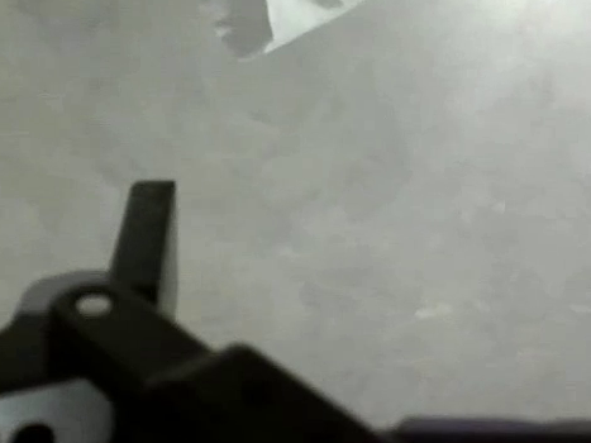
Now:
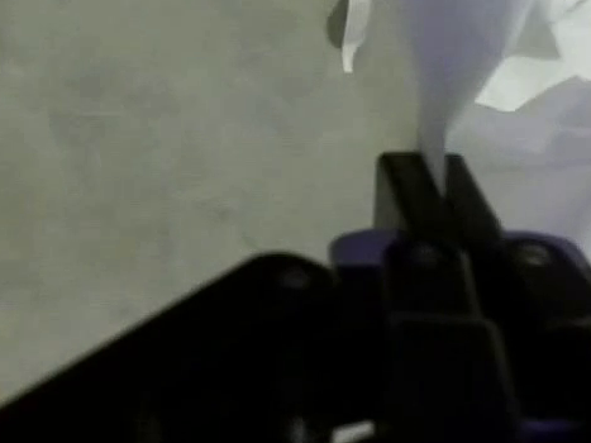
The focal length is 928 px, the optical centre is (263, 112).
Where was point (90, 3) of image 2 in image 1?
out of view
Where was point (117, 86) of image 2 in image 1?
out of view
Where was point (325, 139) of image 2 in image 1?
out of view
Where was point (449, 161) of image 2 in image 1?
on the gripper
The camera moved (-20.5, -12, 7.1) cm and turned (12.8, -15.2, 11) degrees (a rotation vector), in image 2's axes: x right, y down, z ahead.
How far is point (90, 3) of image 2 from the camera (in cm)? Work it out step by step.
Match in image 1: out of view, so can't triangulate
Estimated depth: about 45.7 cm
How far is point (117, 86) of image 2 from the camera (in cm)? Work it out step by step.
Match in image 1: out of view, so can't triangulate
Estimated depth: about 47.0 cm
